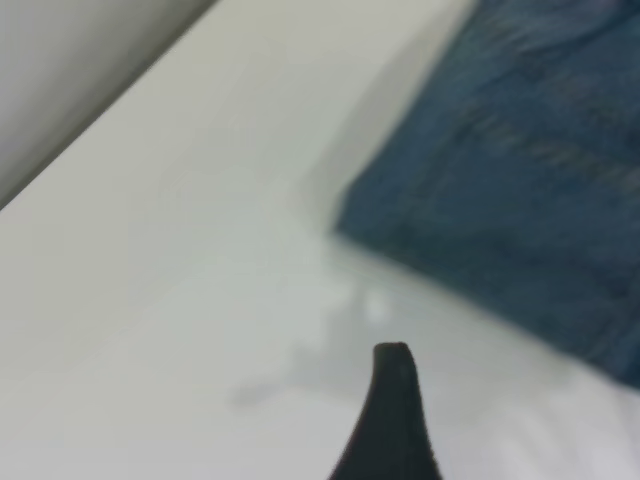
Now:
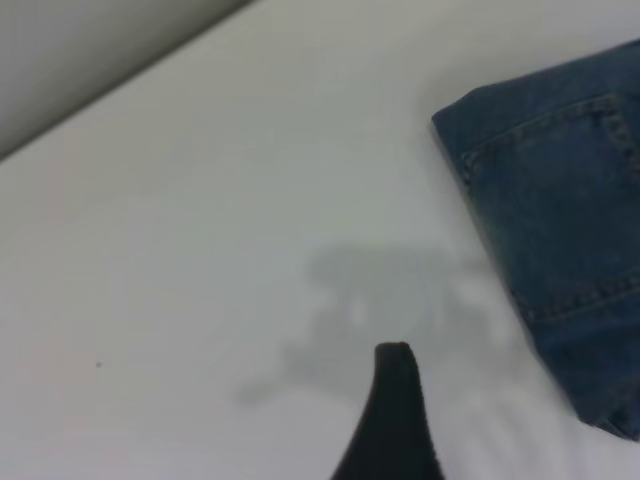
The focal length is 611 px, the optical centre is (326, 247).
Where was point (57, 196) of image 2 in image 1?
out of view
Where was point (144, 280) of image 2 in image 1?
[27, 429]
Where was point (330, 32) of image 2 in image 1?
[200, 89]
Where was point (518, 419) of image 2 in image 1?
out of view
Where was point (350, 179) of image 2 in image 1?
[252, 259]
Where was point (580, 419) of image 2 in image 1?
out of view
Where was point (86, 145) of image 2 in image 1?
out of view
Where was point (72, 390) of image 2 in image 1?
out of view
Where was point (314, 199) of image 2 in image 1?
[213, 291]
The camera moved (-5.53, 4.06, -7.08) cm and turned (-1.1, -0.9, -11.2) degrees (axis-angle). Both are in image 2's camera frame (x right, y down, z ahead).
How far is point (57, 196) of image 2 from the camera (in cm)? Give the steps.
In image 1: out of view, so can't triangulate
Depth ≈ 45.0 cm
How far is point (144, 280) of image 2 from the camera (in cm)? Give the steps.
In image 1: (27, 429)
Lens distortion: small
Without the rotation = (27, 429) rotated by (1.1, 0.9, 11.2) degrees = (12, 355)
Shift in x = 12 − 144 = -132 px
Pixels from centre = 12 − 326 = -314 px
Depth = (focal length × move right − pixels from centre × move ahead) / shift = (611 × (-5.53) − (-314) × (-7.08)) / (-132) = (-3378.83 − 2223.12) / (-132) = -5601.95 / (-132) = 42.4 cm
